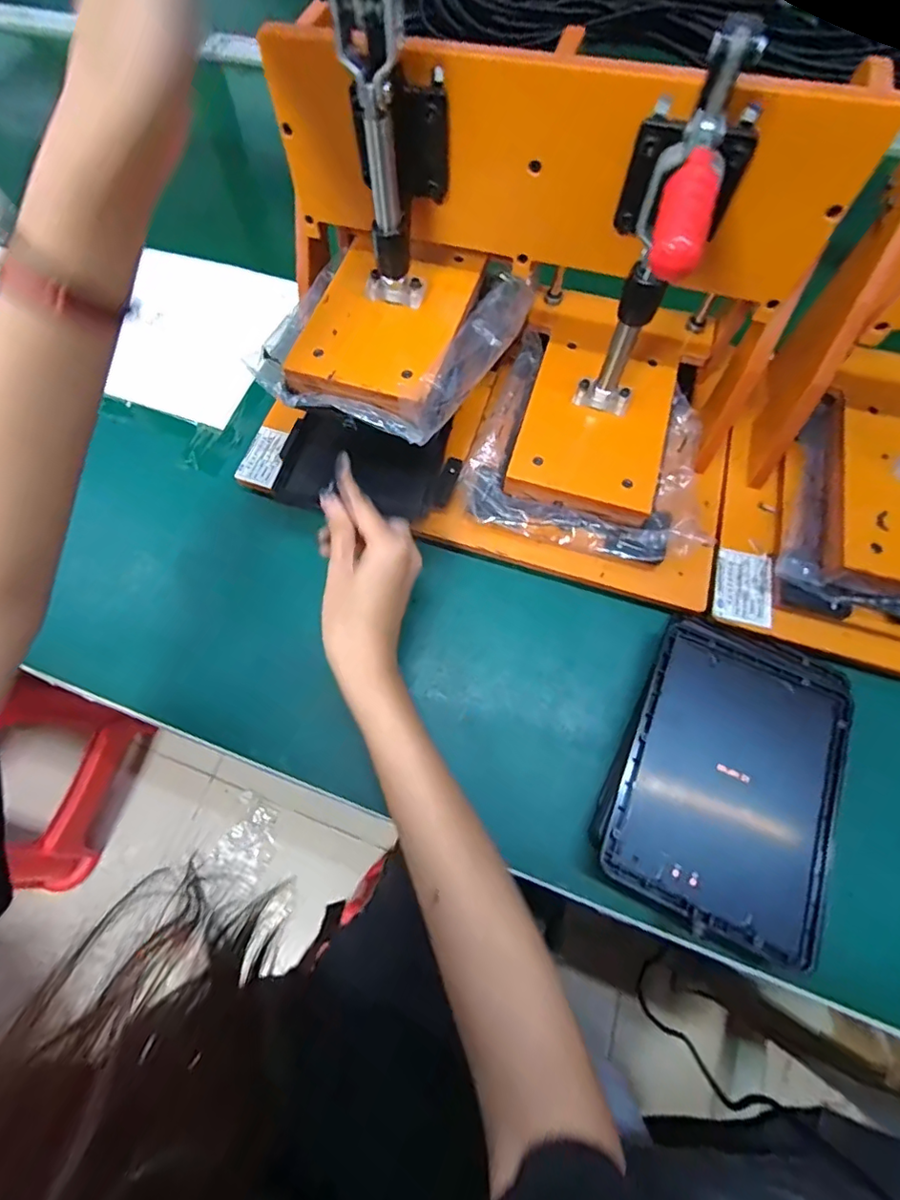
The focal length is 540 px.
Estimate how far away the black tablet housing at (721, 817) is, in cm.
33.6
